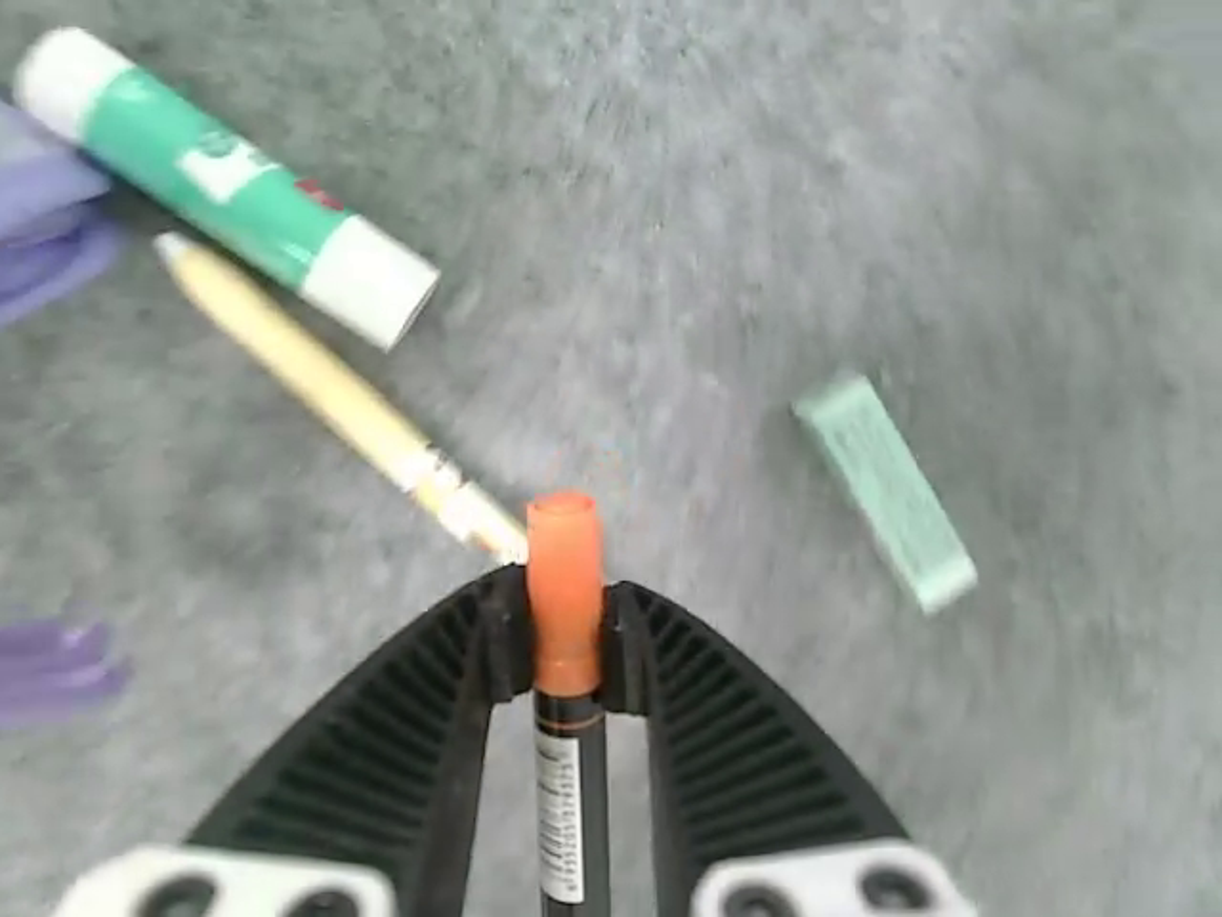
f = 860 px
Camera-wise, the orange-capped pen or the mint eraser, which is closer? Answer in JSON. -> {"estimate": "orange-capped pen"}
